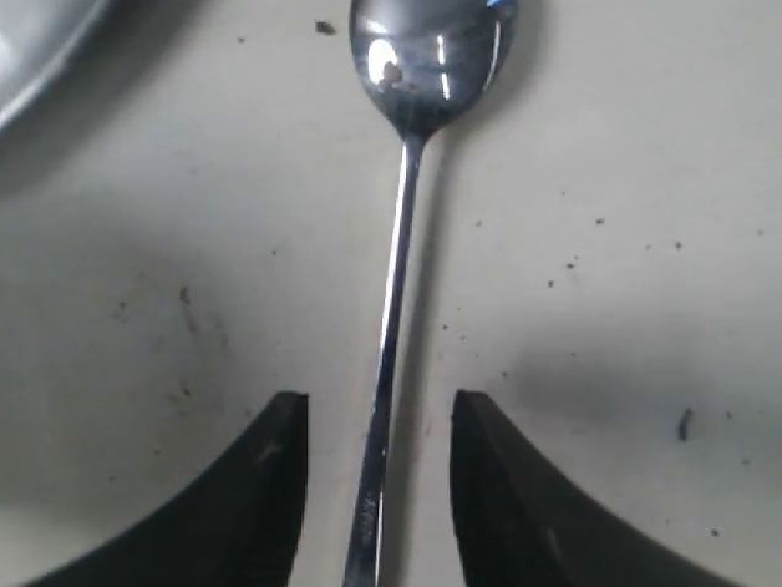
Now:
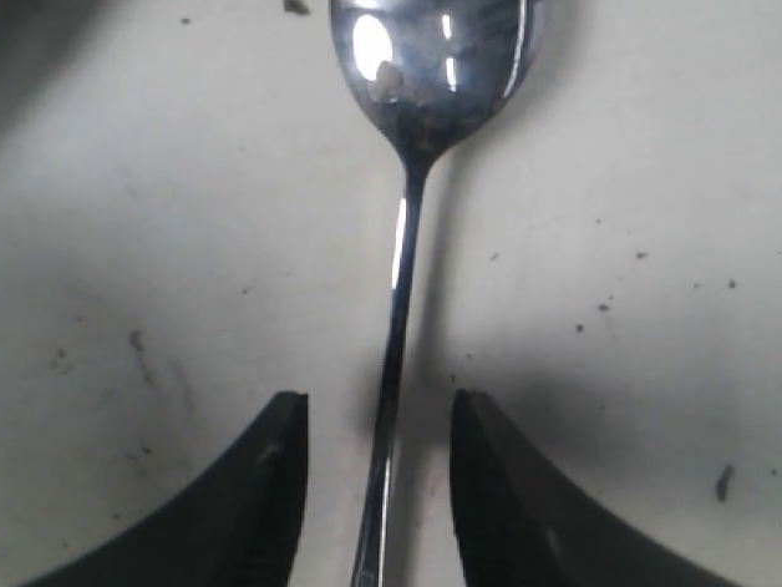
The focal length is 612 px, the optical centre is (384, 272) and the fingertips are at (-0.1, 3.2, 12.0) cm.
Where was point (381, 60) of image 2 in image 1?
[386, 61]
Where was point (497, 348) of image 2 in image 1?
[483, 303]
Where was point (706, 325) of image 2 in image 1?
[658, 282]
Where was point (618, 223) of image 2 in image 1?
[578, 195]
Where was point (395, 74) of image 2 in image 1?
[396, 71]
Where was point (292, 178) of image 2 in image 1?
[314, 160]
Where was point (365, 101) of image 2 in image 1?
[373, 93]
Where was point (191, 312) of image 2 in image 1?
[230, 271]
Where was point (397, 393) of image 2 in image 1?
[395, 345]
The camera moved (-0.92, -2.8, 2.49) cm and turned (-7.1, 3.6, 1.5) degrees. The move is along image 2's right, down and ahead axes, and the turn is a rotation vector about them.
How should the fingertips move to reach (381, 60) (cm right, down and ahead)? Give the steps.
Same point in image 1: (386, 61)
Lens distortion: small
With the camera's turn undone = (386, 61) rotated by (7.1, -3.6, -1.5) degrees = (340, -28)
Shift in y = -28 - 60 = -88 px
Pixels from centre = -28 - 272 = -300 px
Depth = (focal length × move down - pixels from centre × move ahead) / shift = (612 × (-2.8) - (-300) × 2.49) / (-88) = (-1713.6 - (-747)) / (-88) = -966.6 / (-88) = 11.0 cm
Right of the camera = (x - centre x) × depth / focal length = (381 - 384) × 11.0 / 612 = -0.1 cm
Down from the camera = (y - centre y) × depth / focal length = (60 - 272) × 11.0 / 612 = -3.8 cm
From the fingertips = (right, down, depth) - fingertips = (-0.1, -3.8, 11.0) - (-0.1, 3.2, 12.0) = (0.0, -7.0, -1.0) cm
Between the fingers? no
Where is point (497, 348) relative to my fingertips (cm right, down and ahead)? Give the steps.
Same point in image 1: (483, 303)
Lens distortion: small
With the camera's turn undone = (483, 303) rotated by (7.1, -3.6, -1.5) degrees = (444, 225)
Shift in y = 225 - 348 = -123 px
Pixels from centre = 225 - 272 = -47 px
Depth = (focal length × move down - pixels from centre × move ahead) / shift = (612 × (-2.8) - (-47) × 2.49) / (-123) = (-1713.6 - (-117.03)) / (-123) = -1596.57 / (-123) = 13.0 cm
Right of the camera = (x - centre x) × depth / focal length = (497 - 384) × 13.0 / 612 = 2.4 cm
Down from the camera = (y - centre y) × depth / focal length = (348 - 272) × 13.0 / 612 = 1.6 cm
From the fingertips = (right, down, depth) - fingertips = (2.4, 1.6, 13.0) - (-0.1, 3.2, 12.0) = (2.5, -1.6, 1.0) cm
Between the fingers? maybe
